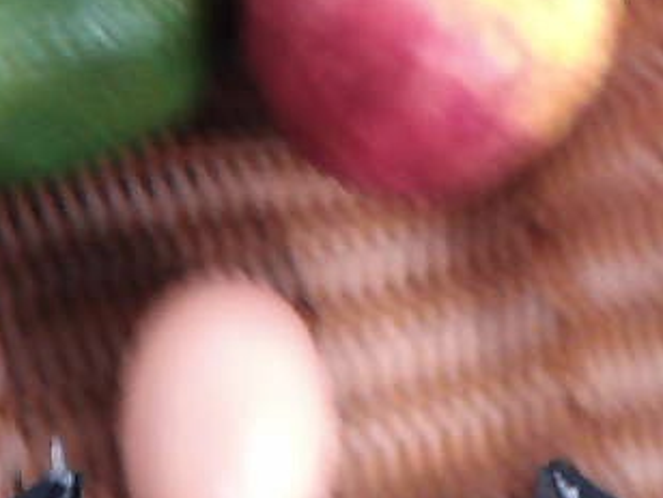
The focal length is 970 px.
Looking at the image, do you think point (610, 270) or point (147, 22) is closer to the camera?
point (147, 22)

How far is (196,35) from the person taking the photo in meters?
0.195

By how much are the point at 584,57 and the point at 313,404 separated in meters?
0.084

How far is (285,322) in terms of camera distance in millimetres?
198

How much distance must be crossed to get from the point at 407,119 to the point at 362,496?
94 millimetres

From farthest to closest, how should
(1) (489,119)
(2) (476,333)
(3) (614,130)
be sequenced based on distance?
(2) (476,333)
(3) (614,130)
(1) (489,119)

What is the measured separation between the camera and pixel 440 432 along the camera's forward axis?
228 millimetres

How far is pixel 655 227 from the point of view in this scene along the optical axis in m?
0.206

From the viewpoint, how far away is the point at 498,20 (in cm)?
16.9

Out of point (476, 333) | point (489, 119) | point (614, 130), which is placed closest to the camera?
point (489, 119)

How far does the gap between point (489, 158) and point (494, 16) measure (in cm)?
2.9

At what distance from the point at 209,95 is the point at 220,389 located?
0.078m

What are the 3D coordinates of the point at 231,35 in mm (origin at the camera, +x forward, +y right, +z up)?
(204, -21, 45)

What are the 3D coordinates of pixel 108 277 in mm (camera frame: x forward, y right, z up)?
(225, -52, -6)

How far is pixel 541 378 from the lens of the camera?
0.233 meters

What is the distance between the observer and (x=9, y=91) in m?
0.181

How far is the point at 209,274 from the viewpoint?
0.747 ft

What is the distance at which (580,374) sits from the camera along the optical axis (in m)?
0.229

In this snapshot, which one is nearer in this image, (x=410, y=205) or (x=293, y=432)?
(x=293, y=432)

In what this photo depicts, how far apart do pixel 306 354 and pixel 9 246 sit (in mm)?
77

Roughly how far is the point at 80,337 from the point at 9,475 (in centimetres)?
3.4

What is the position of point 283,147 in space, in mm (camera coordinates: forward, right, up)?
(233, -12, 24)

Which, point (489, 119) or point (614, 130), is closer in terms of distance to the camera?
point (489, 119)
